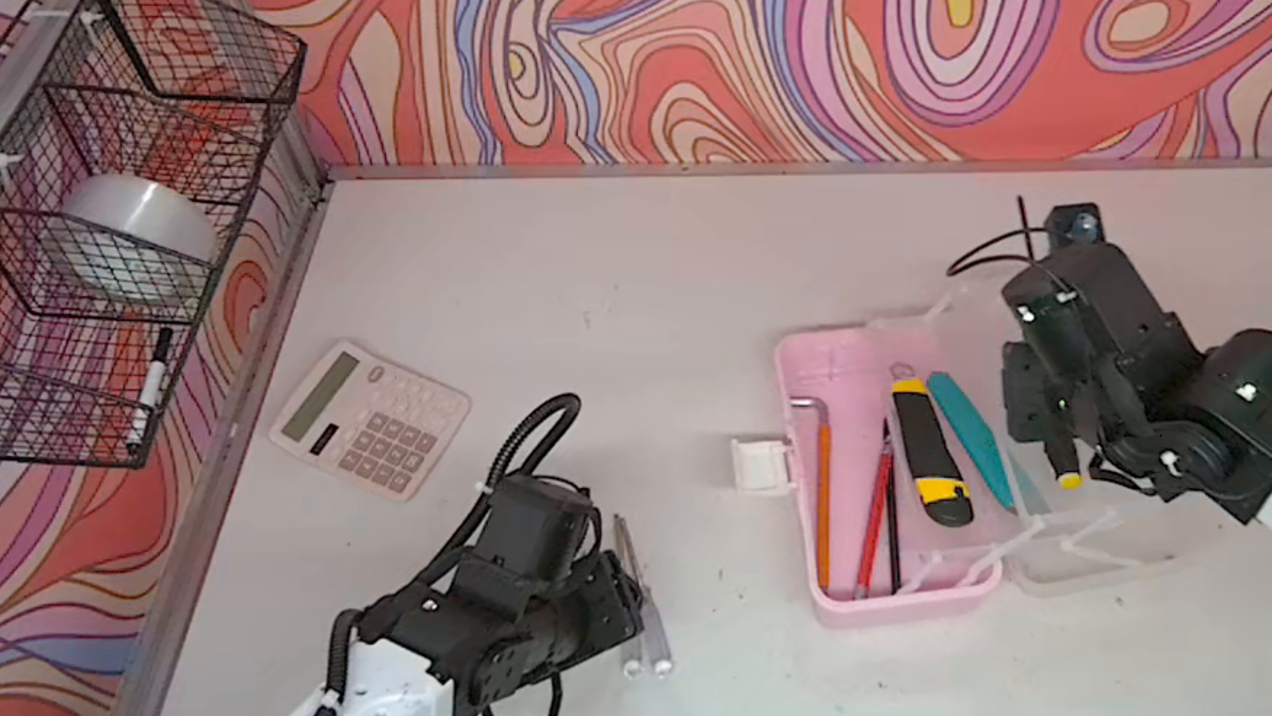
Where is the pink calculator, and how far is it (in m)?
(363, 414), 0.999 m
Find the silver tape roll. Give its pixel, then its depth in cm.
(129, 217), 75.0 cm
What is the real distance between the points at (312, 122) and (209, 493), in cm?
42.9
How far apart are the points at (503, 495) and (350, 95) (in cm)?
69.7
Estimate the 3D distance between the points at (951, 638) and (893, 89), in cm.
60.3
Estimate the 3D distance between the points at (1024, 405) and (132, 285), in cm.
61.4
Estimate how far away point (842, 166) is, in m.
1.279
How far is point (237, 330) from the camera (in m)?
1.119
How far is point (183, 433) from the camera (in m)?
1.014
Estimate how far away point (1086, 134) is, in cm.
124.9
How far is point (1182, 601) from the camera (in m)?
0.906
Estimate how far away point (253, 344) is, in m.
1.138
